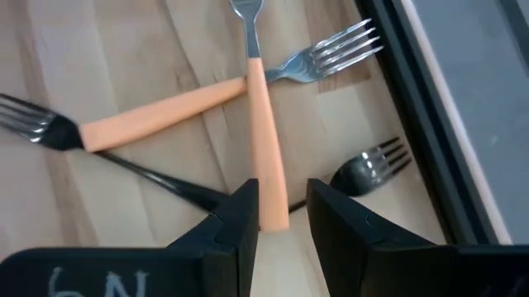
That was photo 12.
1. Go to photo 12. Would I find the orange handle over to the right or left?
left
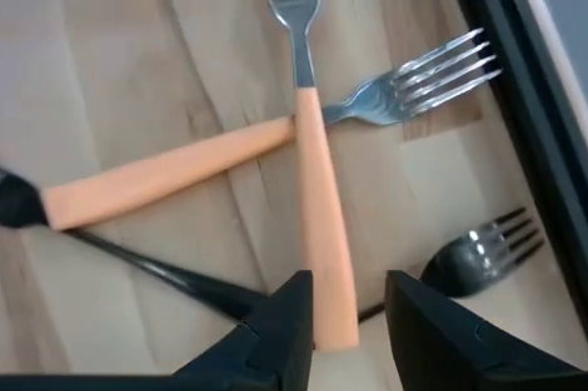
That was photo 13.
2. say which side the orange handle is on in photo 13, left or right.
left
